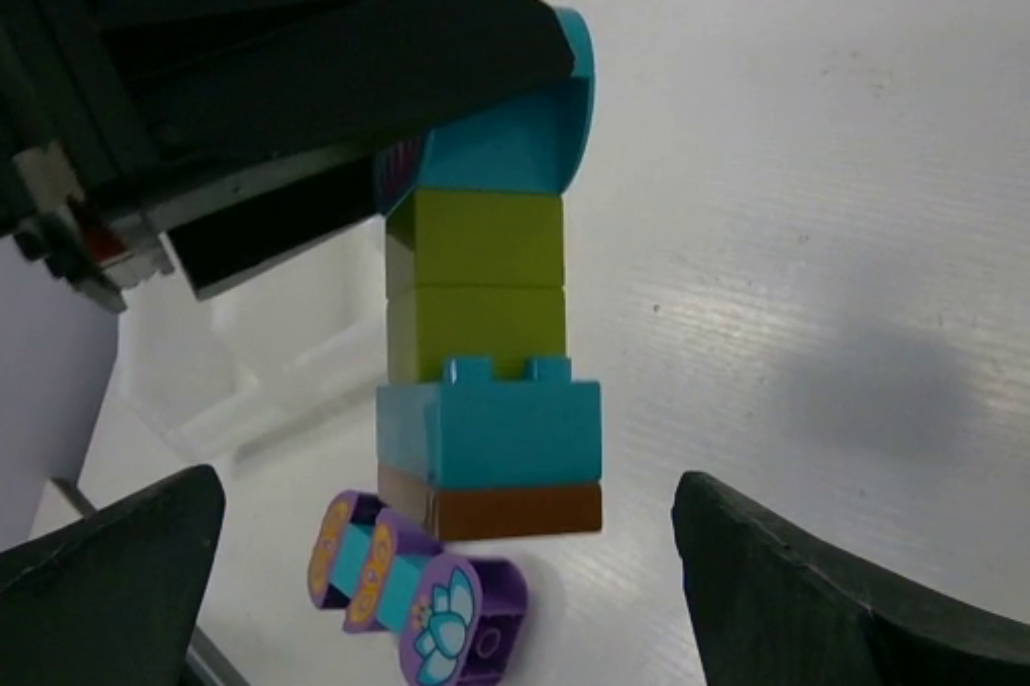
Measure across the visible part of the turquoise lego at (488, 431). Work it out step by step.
Real span ≈ 2.3 cm
Edges: (488, 360), (488, 487)
Span in the image = 487 - 360 = 127 px
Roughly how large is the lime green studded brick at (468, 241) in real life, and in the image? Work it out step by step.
Real span ≈ 3.7 cm
Edges: (387, 244), (562, 238)
Span in the image = √((562 - 387)² + (244 - 238)²) = 175 px
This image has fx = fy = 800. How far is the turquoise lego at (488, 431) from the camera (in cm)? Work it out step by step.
Depth = focal length × real span / span in the image = 800 × 2.3 / 127 = 14.5 cm
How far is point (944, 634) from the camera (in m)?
0.074
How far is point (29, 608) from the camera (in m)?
0.088
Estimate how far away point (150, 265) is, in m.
0.138
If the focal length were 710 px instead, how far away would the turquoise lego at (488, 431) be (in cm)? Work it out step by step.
Depth = focal length × real span / span in the image = 710 × 2.3 / 127 = 12.9 cm
